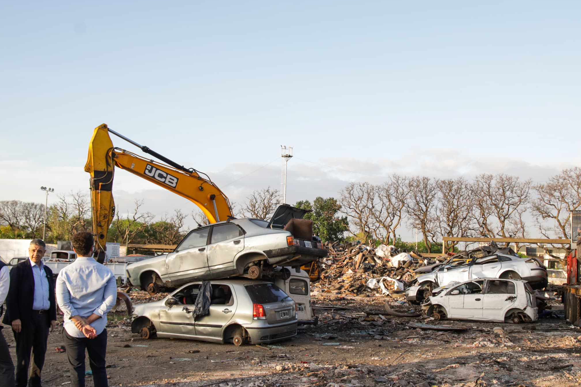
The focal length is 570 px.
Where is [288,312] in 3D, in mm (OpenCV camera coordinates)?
(-35, 2473, 11623)

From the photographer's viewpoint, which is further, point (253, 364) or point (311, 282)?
point (311, 282)

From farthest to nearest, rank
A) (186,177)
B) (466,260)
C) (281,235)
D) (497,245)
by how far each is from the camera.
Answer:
(497,245), (466,260), (186,177), (281,235)

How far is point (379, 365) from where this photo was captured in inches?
367

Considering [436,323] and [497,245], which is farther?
[497,245]

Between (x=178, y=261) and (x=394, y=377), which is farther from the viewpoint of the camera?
(x=178, y=261)

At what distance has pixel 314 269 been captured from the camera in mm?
13498

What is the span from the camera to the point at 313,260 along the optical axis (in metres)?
12.8

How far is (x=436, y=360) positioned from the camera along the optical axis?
9740 millimetres

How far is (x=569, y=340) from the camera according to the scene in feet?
40.6

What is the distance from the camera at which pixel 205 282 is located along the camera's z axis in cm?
1144

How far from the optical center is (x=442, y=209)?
49170 mm

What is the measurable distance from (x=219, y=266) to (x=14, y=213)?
65756mm

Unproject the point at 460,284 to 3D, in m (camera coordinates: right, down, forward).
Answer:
(4.86, 2.62, 15.87)

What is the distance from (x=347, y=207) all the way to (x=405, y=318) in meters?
35.6

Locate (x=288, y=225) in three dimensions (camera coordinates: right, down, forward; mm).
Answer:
(-35, 709, 12162)

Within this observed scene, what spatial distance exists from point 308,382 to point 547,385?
3.34 meters

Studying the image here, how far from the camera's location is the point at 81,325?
546 centimetres

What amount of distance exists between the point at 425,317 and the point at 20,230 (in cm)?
5704

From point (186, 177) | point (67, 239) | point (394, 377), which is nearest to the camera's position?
point (394, 377)

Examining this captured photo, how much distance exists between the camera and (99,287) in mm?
5645

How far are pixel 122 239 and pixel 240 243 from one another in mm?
39432

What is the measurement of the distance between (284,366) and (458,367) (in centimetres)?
283
